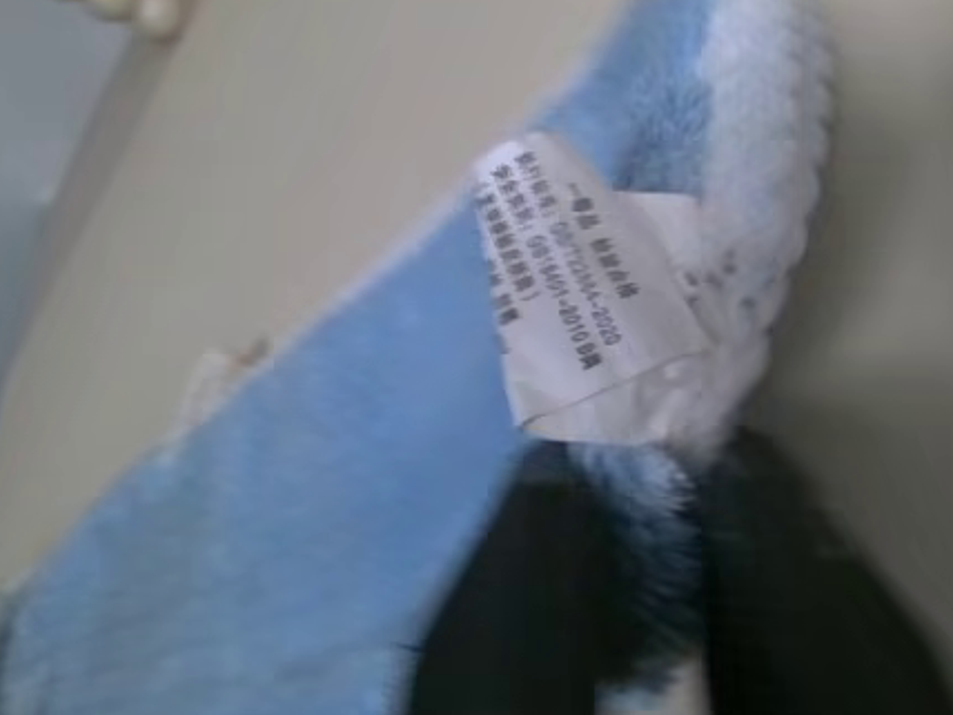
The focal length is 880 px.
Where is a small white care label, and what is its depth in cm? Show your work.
Pixel: (591, 310)
Edges: (492, 303), (672, 273)
Span in the image = sqrt((672 - 492)^2 + (303 - 273)^2) = 182 px
Real span: about 1.9 cm
Depth = focal length * real span / span in the image = 880 * 1.9 / 182 = 9.2 cm
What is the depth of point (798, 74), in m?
0.10
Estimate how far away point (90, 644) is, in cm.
29.3
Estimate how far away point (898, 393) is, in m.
0.09
